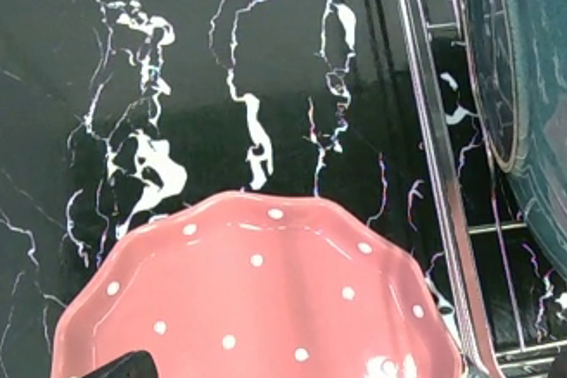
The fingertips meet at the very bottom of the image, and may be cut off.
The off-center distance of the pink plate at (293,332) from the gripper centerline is 0.04 meters to the left.
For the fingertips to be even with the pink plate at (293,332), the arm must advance 0.12 meters.
